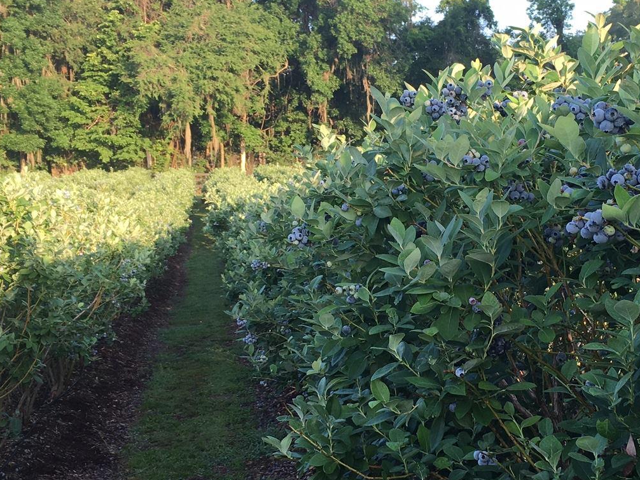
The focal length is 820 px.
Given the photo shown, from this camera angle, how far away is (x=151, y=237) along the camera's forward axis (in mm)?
13144

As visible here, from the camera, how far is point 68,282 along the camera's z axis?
23.8 ft

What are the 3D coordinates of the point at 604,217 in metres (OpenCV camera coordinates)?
(0.64, -0.05, 1.79)

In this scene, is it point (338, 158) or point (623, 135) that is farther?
point (338, 158)

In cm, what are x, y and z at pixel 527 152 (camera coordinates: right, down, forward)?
(62, -26, 242)

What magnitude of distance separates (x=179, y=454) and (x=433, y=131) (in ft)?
15.9

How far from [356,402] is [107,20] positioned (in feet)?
151

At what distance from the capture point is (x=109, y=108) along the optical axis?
46.9 metres

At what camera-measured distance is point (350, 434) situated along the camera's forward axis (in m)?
2.83

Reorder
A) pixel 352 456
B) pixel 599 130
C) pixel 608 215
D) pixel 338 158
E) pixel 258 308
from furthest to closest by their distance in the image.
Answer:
pixel 258 308 > pixel 338 158 > pixel 352 456 > pixel 599 130 > pixel 608 215

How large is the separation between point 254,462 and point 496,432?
14.6ft

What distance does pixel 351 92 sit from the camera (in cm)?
4830

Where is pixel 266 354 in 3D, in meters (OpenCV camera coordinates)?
(-0.49, 1.08, 7.87)

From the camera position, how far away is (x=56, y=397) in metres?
8.13

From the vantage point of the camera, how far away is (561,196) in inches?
83.2

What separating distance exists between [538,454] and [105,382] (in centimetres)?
775

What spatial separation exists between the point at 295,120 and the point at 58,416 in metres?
42.2

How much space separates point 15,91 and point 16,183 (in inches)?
1555

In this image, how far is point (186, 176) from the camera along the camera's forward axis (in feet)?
118

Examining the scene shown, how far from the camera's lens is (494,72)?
3506 millimetres

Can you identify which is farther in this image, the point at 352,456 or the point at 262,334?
the point at 262,334

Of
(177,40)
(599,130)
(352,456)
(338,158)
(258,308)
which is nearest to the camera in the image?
(599,130)
